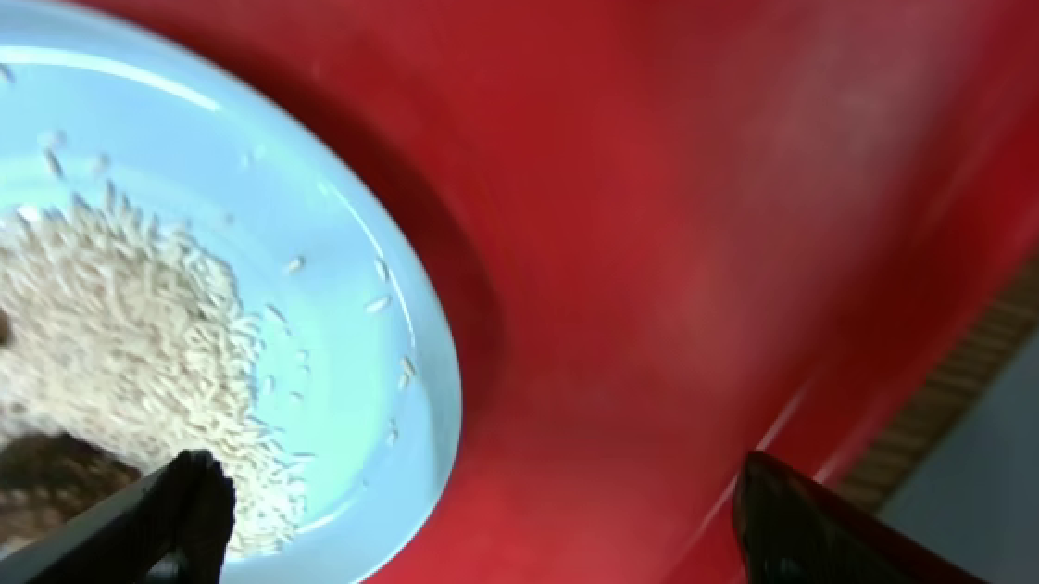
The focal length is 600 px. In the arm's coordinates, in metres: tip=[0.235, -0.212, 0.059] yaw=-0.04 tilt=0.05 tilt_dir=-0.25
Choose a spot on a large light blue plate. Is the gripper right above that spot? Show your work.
Large light blue plate: at (19, 67)
Going straight down, the gripper lands at: (466, 285)
Error right in the image ≈ -0.087 m
Error up in the image ≈ 0.055 m
Image right, in the arm's axes = (cos(yaw), sin(yaw)) = (cos(-0.04), sin(-0.04)) = (0.999, -0.040)
Image up, in the arm's axes = (-sin(yaw), cos(yaw)) = (0.040, 0.999)
Move = error right · image right + error up · image up = -0.087 · (0.999, -0.040) + 0.055 · (0.040, 0.999) = (-0.085, 0.058) m
Goal = tip + move = (0.235, -0.212) + (-0.085, 0.058) = (0.150, -0.154) m
Distance to move = √((-0.085)² + 0.058²) = 0.103 m
Lined up (within 0.02 m)? 0.103 ≥ 0.02, so no
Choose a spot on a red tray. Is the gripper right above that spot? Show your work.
Red tray: at (706, 141)
Going straight down, the gripper lands at: (466, 285)
Error right in the image ≈ 0.057 m
Error up in the image ≈ 0.037 m
Image right, in the arm's axes = (cos(yaw), sin(yaw)) = (cos(-0.04), sin(-0.04)) = (0.999, -0.040)
Image up, in the arm's axes = (-sin(yaw), cos(yaw)) = (0.040, 0.999)
Move = error right · image right + error up · image up = 0.057 · (0.999, -0.040) + 0.037 · (0.040, 0.999) = (0.058, 0.035) m
Goal = tip + move = (0.235, -0.212) + (0.058, 0.035) = (0.293, -0.177) m
Distance to move = √(0.058² + 0.035²) = 0.068 m
Lined up (within 0.02 m)? 0.068 ≥ 0.02, so no
